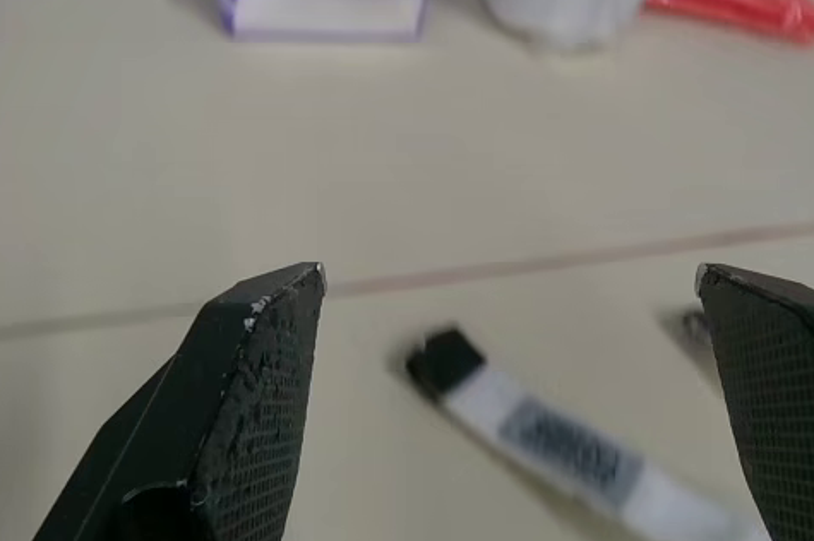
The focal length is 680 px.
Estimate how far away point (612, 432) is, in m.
0.219
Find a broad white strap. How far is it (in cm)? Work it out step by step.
Pixel: (581, 461)
Endpoints: (600, 512), (634, 454)
Span in the image = √((634 − 600)² + (512 − 454)²) = 67 px
True span ≈ 2.1 cm
Distance = focal length × true span ÷ span in the image = 680 × 2.1 ÷ 67 = 21.3 cm
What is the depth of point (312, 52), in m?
0.350
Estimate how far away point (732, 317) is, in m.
0.093
